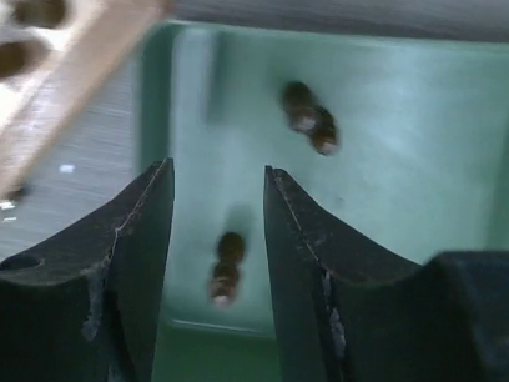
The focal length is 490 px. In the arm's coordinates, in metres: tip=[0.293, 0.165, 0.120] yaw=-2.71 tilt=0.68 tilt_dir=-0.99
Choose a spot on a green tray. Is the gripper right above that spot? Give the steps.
Green tray: pixel (479, 146)
Where the gripper would land: (244, 114)
Error right in the picture ≈ 0.120 m
Error up in the picture ≈ -0.014 m
Picture right, in the arm's axes = (cos(yaw), sin(yaw)) = (cos(-2.71), sin(-2.71)) = (-0.908, -0.418)
Picture up, in the arm's axes = (-sin(yaw), cos(yaw)) = (0.418, -0.908)
Move = error right × picture right + error up × picture up = 0.120 × (-0.908, -0.418) + (-0.014) × (0.418, -0.908) = (-0.115, -0.037) m
Goal = tip + move = (0.293, 0.165) + (-0.115, -0.037) = (0.178, 0.128) m
Distance to move = √((-0.115)² + (-0.037)²) = 0.121 m
Lined up (within 0.02 m)? 0.121 ≥ 0.02, so no
